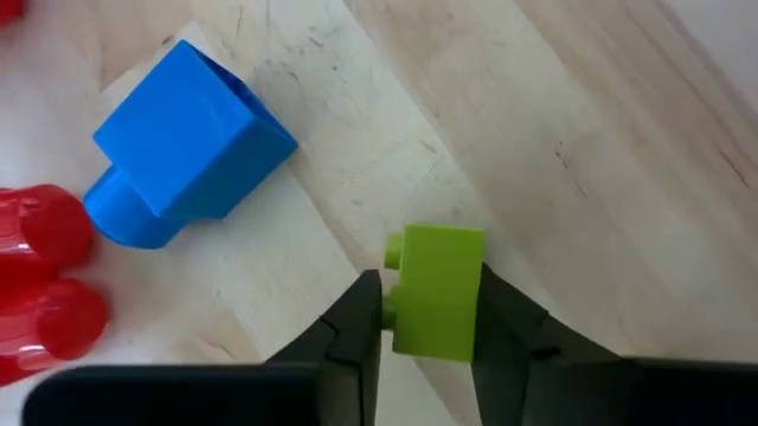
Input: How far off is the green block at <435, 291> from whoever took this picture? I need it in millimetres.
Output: 90
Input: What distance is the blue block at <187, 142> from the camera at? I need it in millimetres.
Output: 99
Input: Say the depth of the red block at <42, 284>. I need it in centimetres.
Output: 11.9
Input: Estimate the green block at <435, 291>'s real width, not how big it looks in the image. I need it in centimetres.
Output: 2.0
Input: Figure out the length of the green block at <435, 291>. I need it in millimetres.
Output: 31
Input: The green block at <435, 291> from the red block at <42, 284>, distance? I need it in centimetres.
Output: 12.3
